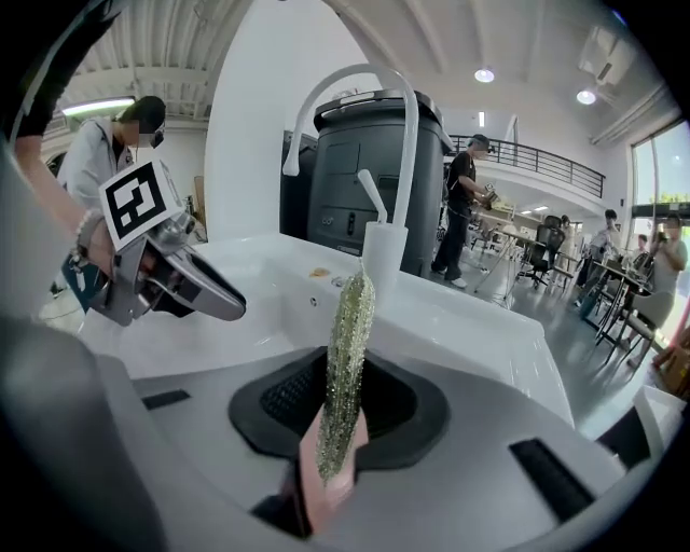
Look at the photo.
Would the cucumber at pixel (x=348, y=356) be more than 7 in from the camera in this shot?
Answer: no
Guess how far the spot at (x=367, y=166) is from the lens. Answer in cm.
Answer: That's 51.6 cm.
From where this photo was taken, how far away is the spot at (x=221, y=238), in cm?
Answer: 45.1 cm from the camera.
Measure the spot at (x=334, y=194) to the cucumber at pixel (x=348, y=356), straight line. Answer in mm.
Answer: ~642 mm
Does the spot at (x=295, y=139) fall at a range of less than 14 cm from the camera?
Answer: no
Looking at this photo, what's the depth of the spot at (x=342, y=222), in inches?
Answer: The spot at (x=342, y=222) sits about 24.7 in away.
